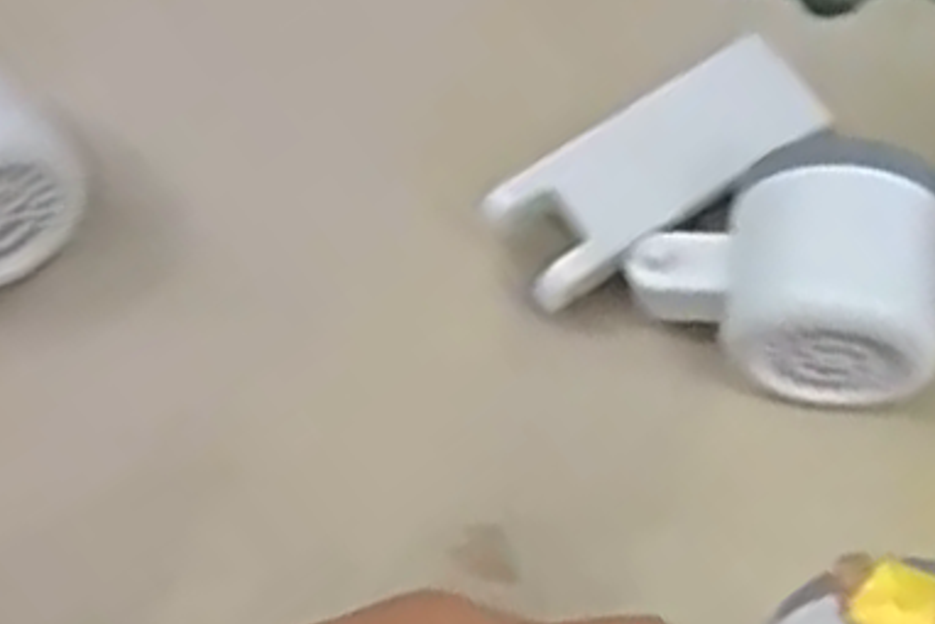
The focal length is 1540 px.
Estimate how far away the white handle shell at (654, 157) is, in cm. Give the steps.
Endpoints: (532, 289), (822, 104)
True size ~ 10.0 cm
Apparent size = sqrt((822 - 532)**2 + (289 - 104)**2) = 344 px
Distance from the camera = focal length * true size / apparent size = 1540 * 10.0 / 344 = 44.8 cm
